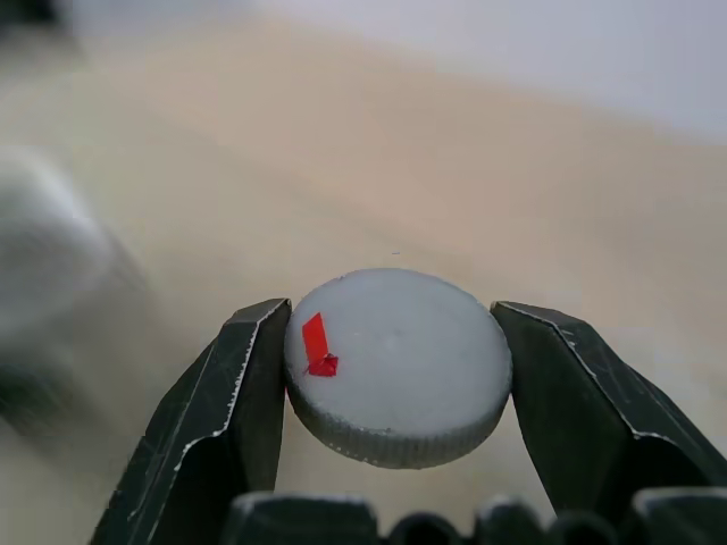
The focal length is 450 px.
### Work out how far the lid at column 398, row 365 is from pixel column 340, row 359.
0.011 metres

### Tell me how far into the scene the lid at column 398, row 365 sits, measured from the camera.
0.082 metres

### Give the depth of pixel column 425, row 299 relative to the camera.
0.096 metres

